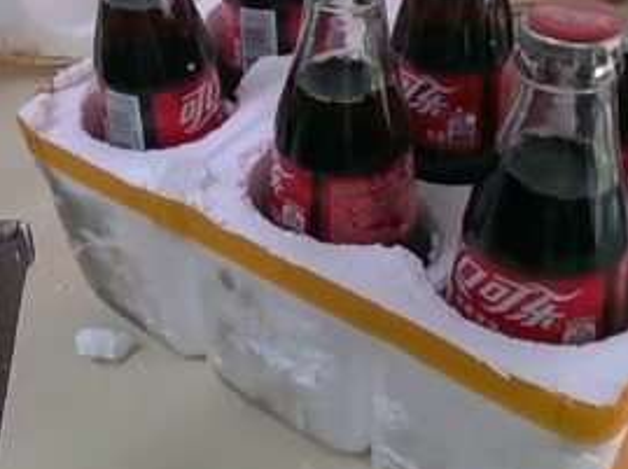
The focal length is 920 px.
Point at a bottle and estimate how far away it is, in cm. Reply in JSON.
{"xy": [152, 47], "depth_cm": 33.5}
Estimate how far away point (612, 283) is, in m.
0.252
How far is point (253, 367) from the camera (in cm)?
34.3
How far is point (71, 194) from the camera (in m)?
0.366
